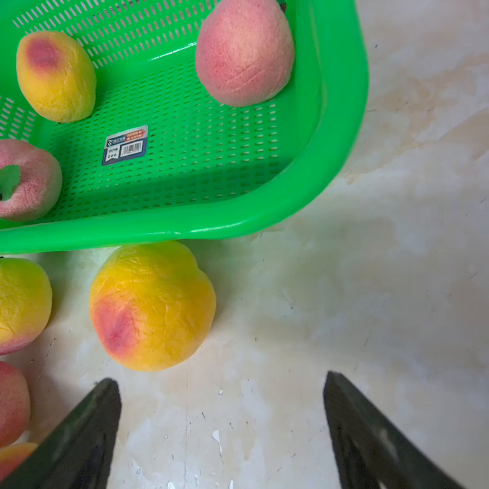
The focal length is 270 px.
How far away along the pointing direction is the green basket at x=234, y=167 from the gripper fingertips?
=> 17 cm ahead.
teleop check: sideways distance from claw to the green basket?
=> Looks like 1 cm to the right.
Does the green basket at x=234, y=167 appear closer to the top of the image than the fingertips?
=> Yes.
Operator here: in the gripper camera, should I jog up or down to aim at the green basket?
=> The answer is up.
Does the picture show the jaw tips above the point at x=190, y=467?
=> Yes.
